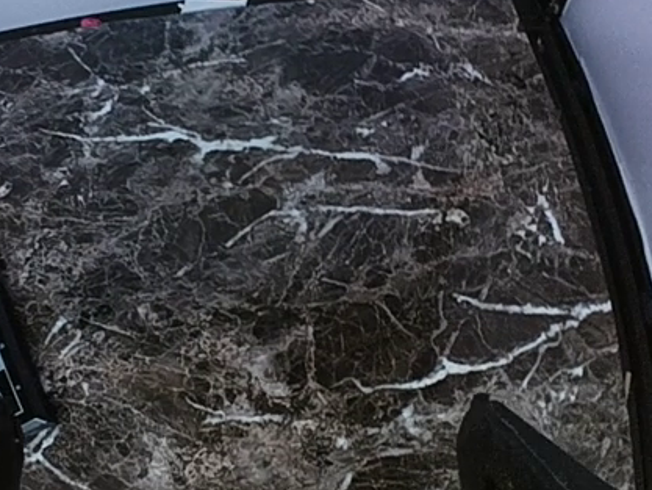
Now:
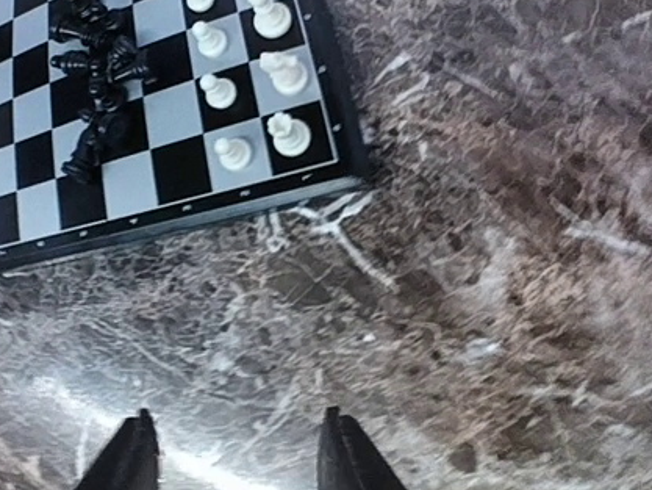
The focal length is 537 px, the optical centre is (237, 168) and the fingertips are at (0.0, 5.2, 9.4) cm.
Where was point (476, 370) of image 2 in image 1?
out of view
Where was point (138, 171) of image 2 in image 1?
out of view
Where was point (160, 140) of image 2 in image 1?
out of view
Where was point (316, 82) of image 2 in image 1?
out of view
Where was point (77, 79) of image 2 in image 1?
out of view
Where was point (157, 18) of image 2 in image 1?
out of view
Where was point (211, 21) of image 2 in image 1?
out of view
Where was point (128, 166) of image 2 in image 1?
out of view
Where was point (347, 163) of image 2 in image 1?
[30, 411]
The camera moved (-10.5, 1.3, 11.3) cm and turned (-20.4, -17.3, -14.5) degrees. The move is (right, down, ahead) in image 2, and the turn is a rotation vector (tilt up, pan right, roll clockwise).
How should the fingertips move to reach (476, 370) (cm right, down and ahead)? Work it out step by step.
Match in image 1: out of view, so can't triangulate
Estimated depth ≈ 22.5 cm
Right of the camera ≈ 11.3 cm
Down from the camera ≈ 9.5 cm
From the fingertips = (right, down, depth) - fingertips = (11.3, 9.5, 22.5) - (0.0, 5.2, 9.4) = (11.3, 4.3, 13.1) cm
If I closed now, would that point be between the fingertips? no
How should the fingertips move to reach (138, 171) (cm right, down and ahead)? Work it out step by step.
Match in image 1: out of view, so can't triangulate
Estimated depth ≈ 28.6 cm
Right of the camera = (x - centre x) * depth / focal length = (138 - 237) * 28.6 / 537 = -5.3 cm
Down from the camera = (y - centre y) * depth / focal length = (171 - 168) * 28.6 / 537 = 0.2 cm
From the fingertips = (right, down, depth) - fingertips = (-5.3, 0.2, 28.6) - (0.0, 5.2, 9.4) = (-5.3, -5.0, 19.2) cm
If I closed now, would that point be between the fingertips? no
